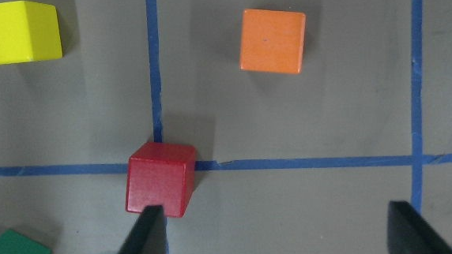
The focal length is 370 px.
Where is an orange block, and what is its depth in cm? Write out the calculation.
Position in the image: (272, 33)
Edges: (242, 39), (302, 43)
Apparent size = √((302 - 242)² + (43 - 39)²) = 60 px
Actual size ≈ 4.8 cm
Distance from the camera = focal length · actual size / apparent size = 370 · 4.8 / 60 = 29.6 cm
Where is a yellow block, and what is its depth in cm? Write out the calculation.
Position in the image: (26, 35)
Edges: (21, 1), (27, 61)
Apparent size = √((27 - 21)² + (61 - 1)²) = 60 px
Actual size ≈ 4.8 cm
Distance from the camera = focal length · actual size / apparent size = 370 · 4.8 / 60 = 29.6 cm
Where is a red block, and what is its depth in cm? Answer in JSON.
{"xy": [161, 167], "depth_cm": 30.4}
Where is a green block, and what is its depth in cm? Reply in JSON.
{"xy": [13, 252], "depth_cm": 34.6}
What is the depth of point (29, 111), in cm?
35.2
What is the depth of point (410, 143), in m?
0.346
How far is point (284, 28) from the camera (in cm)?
28.9
